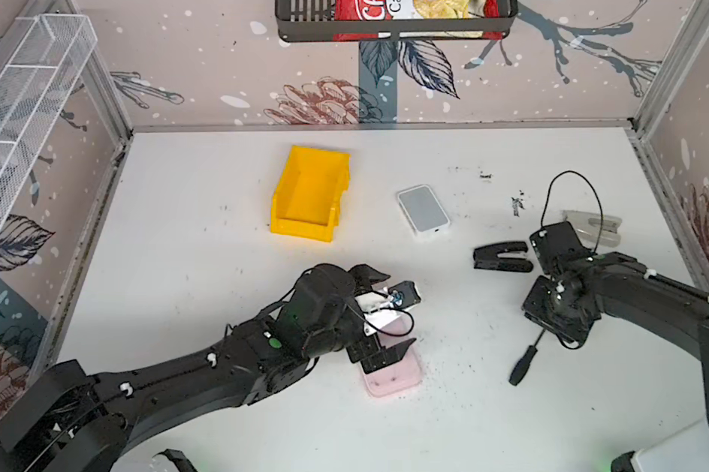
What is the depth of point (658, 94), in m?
1.183
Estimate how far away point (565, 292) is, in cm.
70.3
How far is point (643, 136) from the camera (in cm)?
126.9
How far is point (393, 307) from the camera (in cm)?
69.2
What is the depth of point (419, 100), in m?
1.230
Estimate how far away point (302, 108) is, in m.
1.245
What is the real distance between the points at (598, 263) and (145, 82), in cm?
96.2
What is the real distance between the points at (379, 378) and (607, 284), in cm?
37.7
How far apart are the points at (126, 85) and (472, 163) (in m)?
0.771
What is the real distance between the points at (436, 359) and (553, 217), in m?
0.378
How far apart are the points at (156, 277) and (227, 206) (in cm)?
18.9
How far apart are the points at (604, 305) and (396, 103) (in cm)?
70.2
